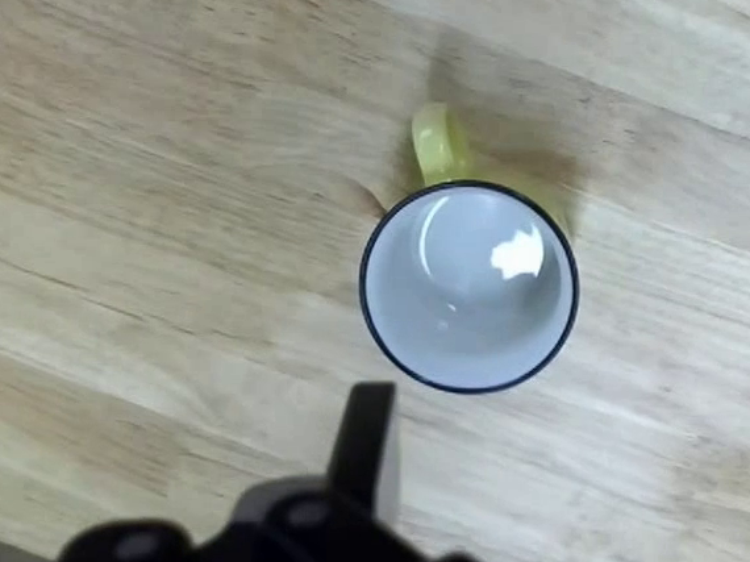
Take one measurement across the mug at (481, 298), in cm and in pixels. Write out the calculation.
True size ~ 9.5 cm
Endpoints: (393, 208), (546, 364)
Size in the image = sqrt((546 - 393)**2 + (364 - 208)**2) = 219 px
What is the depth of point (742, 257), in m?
0.487
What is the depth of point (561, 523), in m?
0.544
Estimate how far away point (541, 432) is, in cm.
52.8
